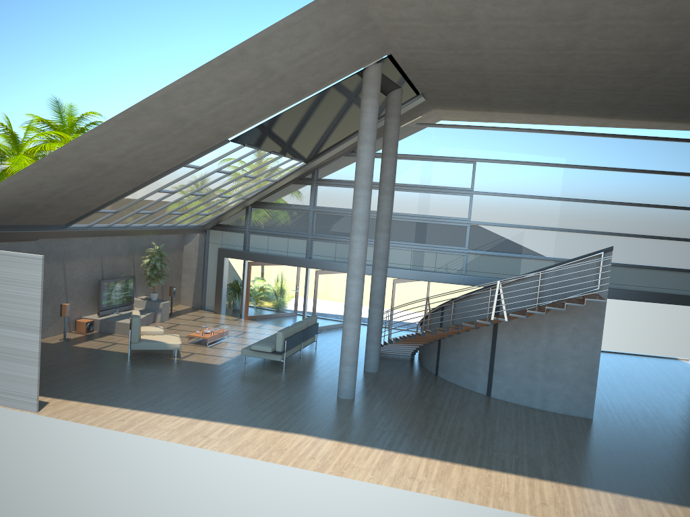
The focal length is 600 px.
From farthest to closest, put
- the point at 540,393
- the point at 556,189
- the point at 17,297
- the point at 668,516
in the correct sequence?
the point at 556,189 > the point at 540,393 > the point at 17,297 > the point at 668,516

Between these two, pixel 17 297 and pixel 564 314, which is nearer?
pixel 17 297

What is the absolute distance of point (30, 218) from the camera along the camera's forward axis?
12.7 meters

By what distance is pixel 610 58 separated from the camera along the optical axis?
1108 cm

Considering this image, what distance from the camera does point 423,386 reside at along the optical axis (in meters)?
13.9

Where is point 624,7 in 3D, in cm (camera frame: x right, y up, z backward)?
(397, 356, -848)

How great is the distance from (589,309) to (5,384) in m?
11.3

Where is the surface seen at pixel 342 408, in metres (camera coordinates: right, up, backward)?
(-0.05, -2.99, -11.93)

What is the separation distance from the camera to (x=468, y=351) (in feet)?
45.8

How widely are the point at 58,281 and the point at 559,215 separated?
1410 centimetres

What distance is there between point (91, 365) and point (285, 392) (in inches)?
180

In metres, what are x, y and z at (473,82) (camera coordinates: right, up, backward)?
(2.98, 4.09, -13.87)

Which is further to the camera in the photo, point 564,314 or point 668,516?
point 564,314

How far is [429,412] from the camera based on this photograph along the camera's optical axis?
1207 cm

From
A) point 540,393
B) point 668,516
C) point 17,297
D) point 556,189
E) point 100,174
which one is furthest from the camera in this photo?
point 556,189

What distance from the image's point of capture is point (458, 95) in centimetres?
1545

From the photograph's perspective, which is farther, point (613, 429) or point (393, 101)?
point (393, 101)

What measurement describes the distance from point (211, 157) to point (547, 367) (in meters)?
8.71

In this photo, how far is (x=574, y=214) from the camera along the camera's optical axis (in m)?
17.5

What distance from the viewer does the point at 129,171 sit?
40.7ft

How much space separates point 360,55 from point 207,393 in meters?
7.35

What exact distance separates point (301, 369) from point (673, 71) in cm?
1018

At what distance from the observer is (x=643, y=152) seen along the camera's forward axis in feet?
56.5
